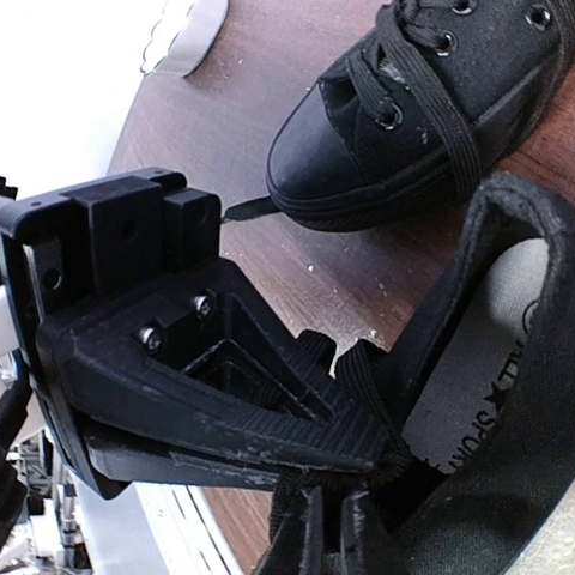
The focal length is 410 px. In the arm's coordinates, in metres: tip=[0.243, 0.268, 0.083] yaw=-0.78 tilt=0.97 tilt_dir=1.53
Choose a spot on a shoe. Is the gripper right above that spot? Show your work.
Shoe: at (441, 92)
Spot straight below the gripper: (332, 502)
Gap right in the picture ≈ 0.029 m
Gap up in the picture ≈ 0.119 m
Picture right, in the arm's axes = (cos(yaw), sin(yaw)) = (cos(-0.78), sin(-0.78)) = (0.711, -0.703)
Picture up, in the arm's axes = (-sin(yaw), cos(yaw)) = (0.703, 0.711)
Move = gap right * picture right + gap up * picture up = 0.029 * (0.711, -0.703) + 0.119 * (0.703, 0.711) = (0.104, 0.064) m
Goal = tip + move = (0.243, 0.268) + (0.104, 0.064) = (0.347, 0.332) m
Distance to move = sqrt(0.104^2 + 0.064^2) = 0.122 m
Lined up (within 0.02 m)? 0.122 >= 0.02, so no
